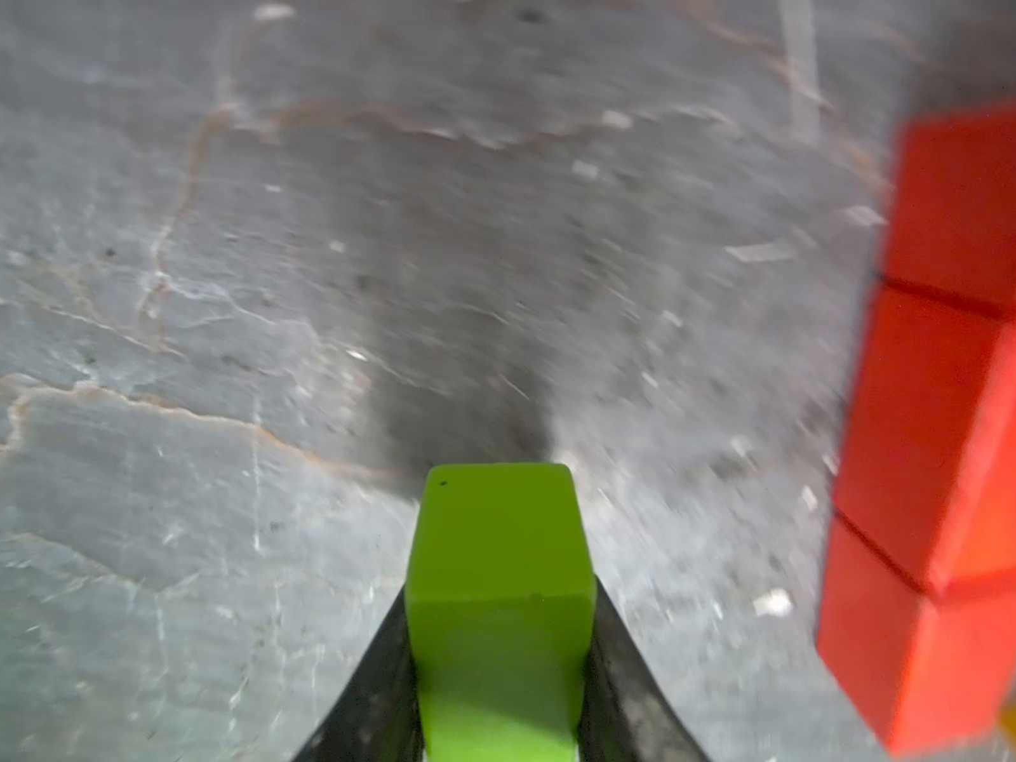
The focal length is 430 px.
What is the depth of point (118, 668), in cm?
12.6
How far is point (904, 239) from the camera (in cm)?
8.9
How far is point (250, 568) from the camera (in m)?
0.116
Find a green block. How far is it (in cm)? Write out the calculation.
Position in the image: (501, 583)
Edges: (406, 612), (594, 612)
Apparent span = 594 - 406 = 188 px
Real span ≈ 3.2 cm
Distance from the camera = focal length × real span / apparent span = 430 × 3.2 / 188 = 7.3 cm
